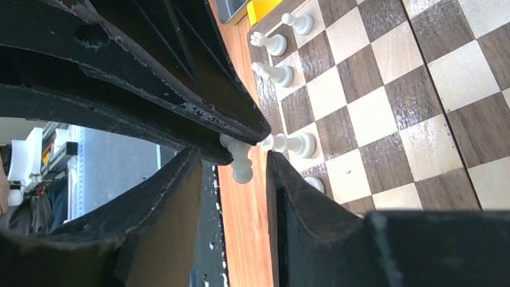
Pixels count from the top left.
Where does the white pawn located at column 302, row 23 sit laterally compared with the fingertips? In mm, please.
right by 47
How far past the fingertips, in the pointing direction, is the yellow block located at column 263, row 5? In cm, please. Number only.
21.9
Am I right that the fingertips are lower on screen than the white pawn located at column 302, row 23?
yes
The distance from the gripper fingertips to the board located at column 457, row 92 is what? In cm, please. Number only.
13.2
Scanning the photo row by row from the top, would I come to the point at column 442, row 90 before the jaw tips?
yes
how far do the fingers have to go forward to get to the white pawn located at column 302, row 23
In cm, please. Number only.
15.4
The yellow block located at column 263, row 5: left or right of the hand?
right
